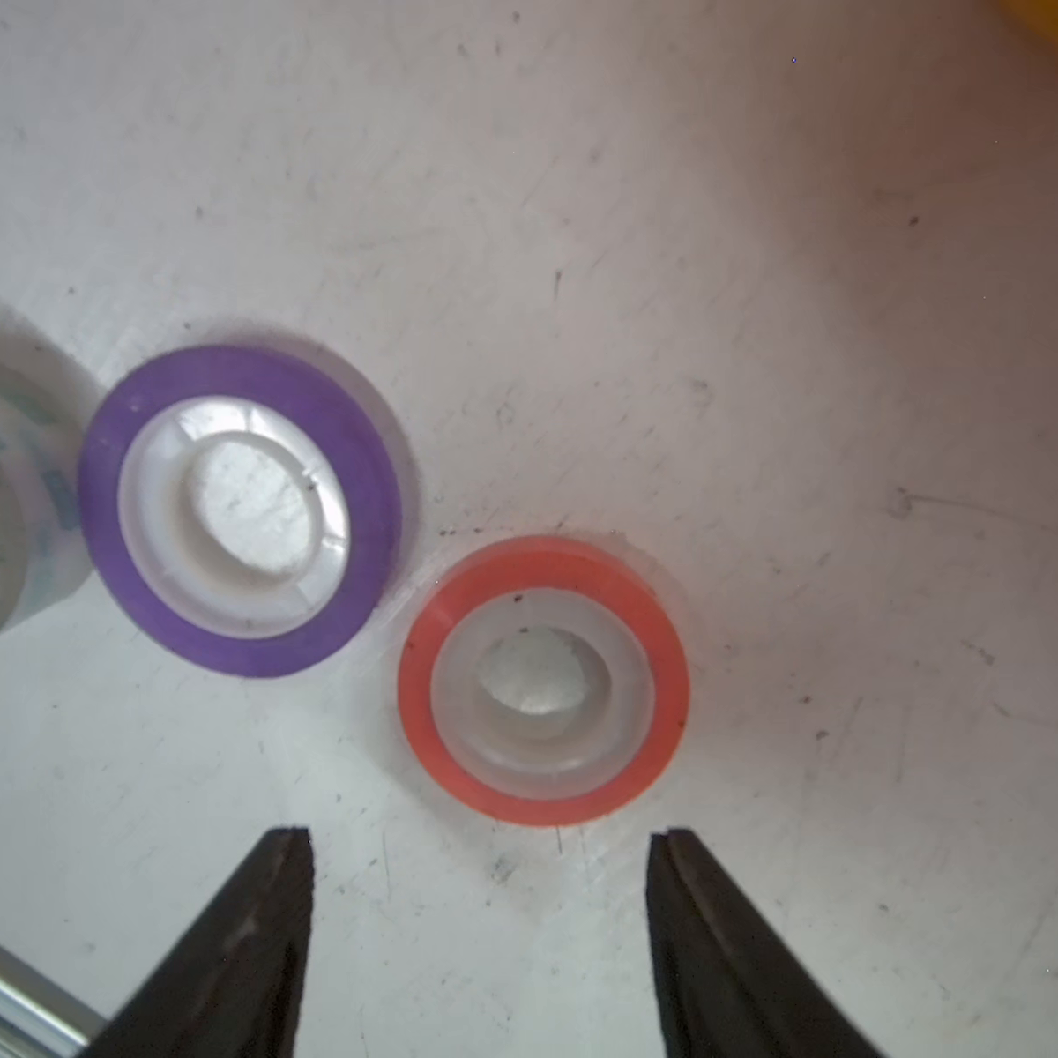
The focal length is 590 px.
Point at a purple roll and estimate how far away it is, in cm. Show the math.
Pixel: (216, 402)
Edges: (241, 347), (241, 674)
Size in the image = 674 - 347 = 327 px
True size ~ 5.4 cm
Depth = focal length * true size / size in the image = 590 * 5.4 / 327 = 9.7 cm
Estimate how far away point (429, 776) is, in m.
0.122
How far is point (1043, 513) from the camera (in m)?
0.100
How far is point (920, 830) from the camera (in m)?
0.118
